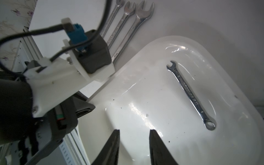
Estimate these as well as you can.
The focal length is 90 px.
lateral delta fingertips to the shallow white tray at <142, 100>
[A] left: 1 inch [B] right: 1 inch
[B]
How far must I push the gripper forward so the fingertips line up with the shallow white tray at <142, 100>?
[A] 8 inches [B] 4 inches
[B]
